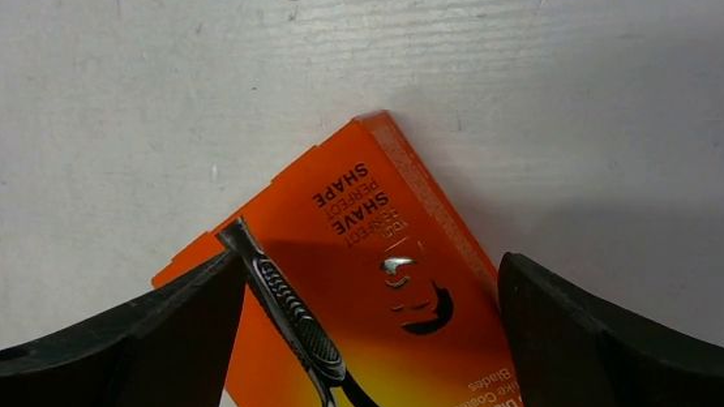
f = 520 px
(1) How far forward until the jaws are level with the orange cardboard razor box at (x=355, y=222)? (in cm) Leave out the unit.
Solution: 0.5
